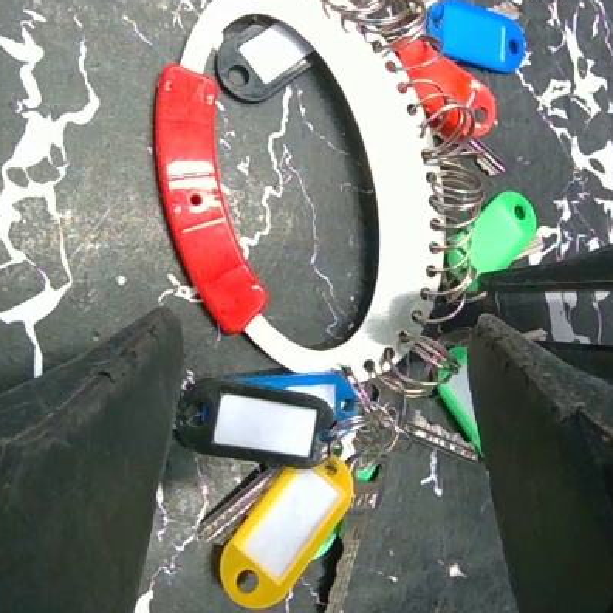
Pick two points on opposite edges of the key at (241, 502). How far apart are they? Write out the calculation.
Actual size ≈ 2.9 cm
Endpoints: (203, 541), (275, 469)
Size in pixels = √((275 − 203)² + (541 − 469)²) = 102 px
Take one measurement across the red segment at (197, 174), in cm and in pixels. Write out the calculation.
Actual size ≈ 8.2 cm
Endpoints: (170, 65), (236, 333)
Size in pixels = √((236 − 170)² + (333 − 65)²) = 276 px
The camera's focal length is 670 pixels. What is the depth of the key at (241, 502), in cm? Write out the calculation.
Depth = focal length × actual size / size in pixels = 670 × 2.9 / 102 = 19.0 cm
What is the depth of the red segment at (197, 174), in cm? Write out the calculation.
Depth = focal length × actual size / size in pixels = 670 × 8.2 / 276 = 19.9 cm
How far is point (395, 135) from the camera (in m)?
0.23
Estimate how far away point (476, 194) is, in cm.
24.6
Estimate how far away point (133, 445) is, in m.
0.12
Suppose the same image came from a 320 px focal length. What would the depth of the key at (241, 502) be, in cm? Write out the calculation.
Depth = focal length × actual size / size in pixels = 320 × 2.9 / 102 = 9.1 cm
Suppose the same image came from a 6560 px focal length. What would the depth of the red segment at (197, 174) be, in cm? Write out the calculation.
Depth = focal length × actual size / size in pixels = 6560 × 8.2 / 276 = 194.9 cm
